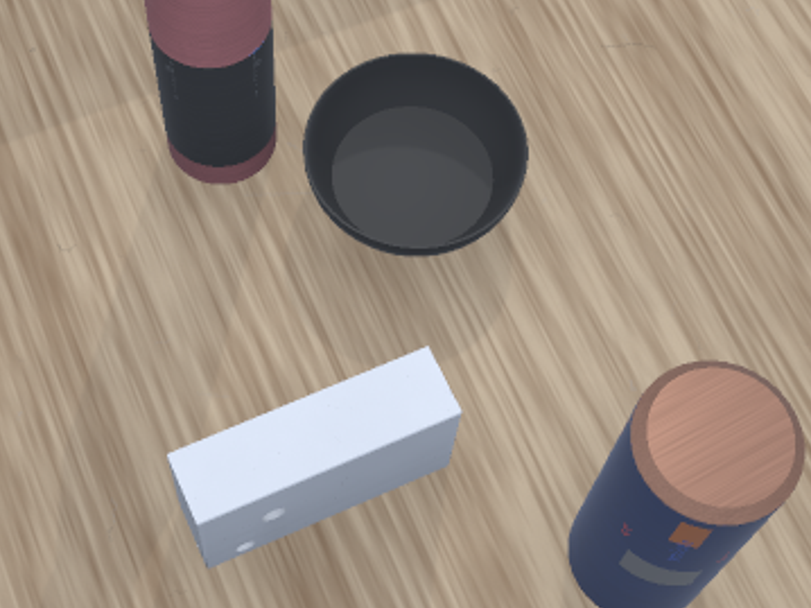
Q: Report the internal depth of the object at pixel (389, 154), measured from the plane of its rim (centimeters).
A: 2
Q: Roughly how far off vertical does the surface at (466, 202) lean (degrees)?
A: 90
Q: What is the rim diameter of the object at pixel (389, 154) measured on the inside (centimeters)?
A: 9
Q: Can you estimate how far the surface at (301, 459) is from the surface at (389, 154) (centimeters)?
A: 17
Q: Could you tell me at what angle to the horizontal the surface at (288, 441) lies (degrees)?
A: 0
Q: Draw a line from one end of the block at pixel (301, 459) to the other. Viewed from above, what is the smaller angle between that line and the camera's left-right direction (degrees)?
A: 25
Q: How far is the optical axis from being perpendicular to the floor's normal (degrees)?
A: 65
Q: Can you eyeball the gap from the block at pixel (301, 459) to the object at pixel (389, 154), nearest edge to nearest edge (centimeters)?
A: 5
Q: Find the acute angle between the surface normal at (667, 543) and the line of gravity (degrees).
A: 90
